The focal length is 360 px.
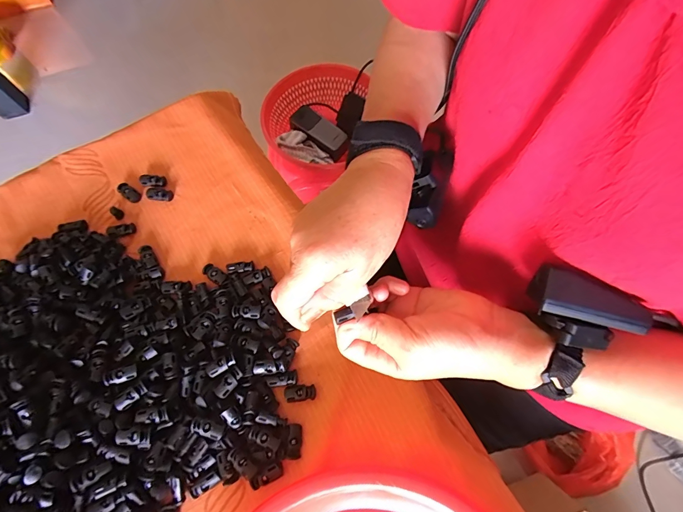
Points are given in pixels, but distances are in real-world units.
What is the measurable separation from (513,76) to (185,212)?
1.111 feet

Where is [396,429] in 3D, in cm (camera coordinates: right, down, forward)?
(4.6, 14.6, 30.5)

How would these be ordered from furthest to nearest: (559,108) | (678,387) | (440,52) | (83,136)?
(83,136) → (440,52) → (678,387) → (559,108)

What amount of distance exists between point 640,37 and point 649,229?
0.308 ft

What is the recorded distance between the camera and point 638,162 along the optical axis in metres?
0.183

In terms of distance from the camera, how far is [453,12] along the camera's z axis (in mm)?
304

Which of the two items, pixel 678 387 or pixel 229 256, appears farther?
pixel 229 256

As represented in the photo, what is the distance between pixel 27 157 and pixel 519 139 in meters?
1.758

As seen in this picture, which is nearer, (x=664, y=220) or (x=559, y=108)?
(x=664, y=220)

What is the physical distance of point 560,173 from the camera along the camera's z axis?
0.233 metres

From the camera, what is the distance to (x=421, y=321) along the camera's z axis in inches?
10.57

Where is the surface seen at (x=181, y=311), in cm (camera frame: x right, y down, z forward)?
(-15.2, 5.3, 34.4)

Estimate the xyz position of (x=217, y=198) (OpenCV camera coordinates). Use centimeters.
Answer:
(-14.0, -6.5, 40.8)

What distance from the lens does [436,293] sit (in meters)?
0.302

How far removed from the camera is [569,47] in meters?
0.201

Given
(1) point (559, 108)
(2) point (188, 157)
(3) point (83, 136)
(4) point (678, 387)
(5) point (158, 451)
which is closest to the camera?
(1) point (559, 108)

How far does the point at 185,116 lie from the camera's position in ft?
1.486

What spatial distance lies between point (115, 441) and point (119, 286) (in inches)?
5.53

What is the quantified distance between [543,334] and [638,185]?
4.76 inches

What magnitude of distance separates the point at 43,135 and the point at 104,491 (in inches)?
64.52

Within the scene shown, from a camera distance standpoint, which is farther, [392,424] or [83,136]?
[83,136]

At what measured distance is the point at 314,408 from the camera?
32.0cm

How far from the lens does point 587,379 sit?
248mm
